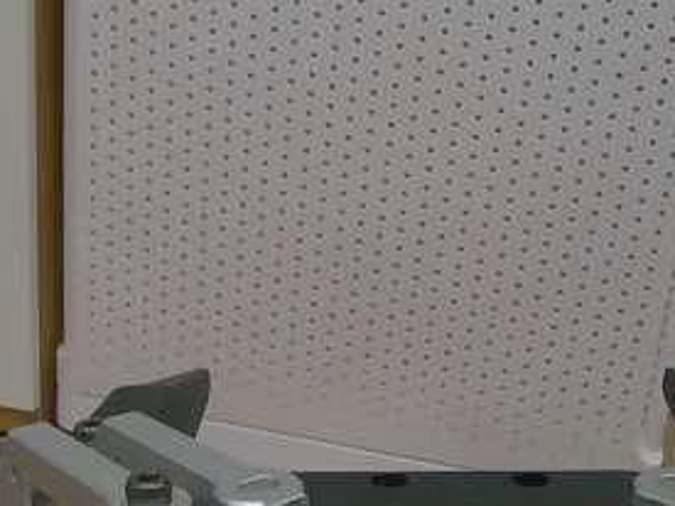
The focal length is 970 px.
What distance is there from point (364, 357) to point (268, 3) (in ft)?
1.022

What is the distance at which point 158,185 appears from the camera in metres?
0.833

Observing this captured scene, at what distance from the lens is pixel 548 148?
0.743 meters

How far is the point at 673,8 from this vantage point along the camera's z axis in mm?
684

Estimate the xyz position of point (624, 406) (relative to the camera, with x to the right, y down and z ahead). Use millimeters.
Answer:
(241, 128, 809)

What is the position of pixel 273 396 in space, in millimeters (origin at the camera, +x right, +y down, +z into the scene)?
(-56, 127, 883)

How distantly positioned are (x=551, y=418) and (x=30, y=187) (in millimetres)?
492

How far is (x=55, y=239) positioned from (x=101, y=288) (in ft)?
0.202

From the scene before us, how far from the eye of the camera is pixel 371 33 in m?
0.742

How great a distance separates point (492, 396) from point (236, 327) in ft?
0.755

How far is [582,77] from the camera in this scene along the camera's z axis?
717 mm

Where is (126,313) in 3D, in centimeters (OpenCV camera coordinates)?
(-18.9, 5.3, 88.7)

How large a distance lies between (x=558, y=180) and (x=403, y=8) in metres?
0.181

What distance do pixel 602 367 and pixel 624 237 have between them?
0.116 metres

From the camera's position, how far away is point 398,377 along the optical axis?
0.847 metres

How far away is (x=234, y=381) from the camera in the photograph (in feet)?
2.902

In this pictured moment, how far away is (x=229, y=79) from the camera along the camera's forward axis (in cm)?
78.4

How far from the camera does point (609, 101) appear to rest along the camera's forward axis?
719 mm
